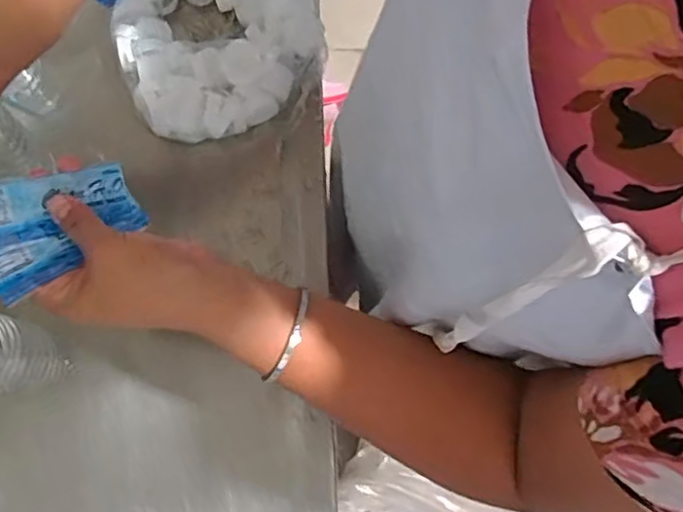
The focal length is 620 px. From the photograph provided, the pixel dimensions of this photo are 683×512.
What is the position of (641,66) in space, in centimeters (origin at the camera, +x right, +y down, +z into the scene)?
(9.7, -6.2, 20.5)

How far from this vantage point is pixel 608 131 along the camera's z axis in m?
0.217

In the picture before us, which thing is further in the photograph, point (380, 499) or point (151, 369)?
point (380, 499)

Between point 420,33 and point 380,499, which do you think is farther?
point 380,499

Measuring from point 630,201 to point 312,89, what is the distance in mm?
362

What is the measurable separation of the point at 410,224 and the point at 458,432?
0.128m

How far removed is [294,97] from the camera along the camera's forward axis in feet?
1.750

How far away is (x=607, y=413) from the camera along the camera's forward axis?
272 mm

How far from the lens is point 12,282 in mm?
345

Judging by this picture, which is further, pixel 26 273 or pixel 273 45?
pixel 273 45

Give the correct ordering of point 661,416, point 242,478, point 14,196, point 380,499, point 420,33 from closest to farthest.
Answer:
point 661,416 < point 420,33 < point 14,196 < point 242,478 < point 380,499

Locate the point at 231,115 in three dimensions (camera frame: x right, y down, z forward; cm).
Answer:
(-9.1, -11.6, 50.1)

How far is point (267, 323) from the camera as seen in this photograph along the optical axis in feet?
1.118

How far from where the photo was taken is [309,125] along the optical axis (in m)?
0.522

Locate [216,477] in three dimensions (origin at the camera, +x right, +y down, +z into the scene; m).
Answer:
(-0.100, 0.176, 0.494)

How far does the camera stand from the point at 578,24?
22.4 centimetres

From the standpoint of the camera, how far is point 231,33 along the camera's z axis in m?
0.542

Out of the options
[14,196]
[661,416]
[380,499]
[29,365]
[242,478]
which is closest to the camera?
[661,416]

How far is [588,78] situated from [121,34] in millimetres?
420

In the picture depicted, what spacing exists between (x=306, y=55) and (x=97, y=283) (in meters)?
0.280

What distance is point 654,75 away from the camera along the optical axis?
201 mm

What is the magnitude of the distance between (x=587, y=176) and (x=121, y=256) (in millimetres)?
235

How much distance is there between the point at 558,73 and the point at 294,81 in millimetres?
323
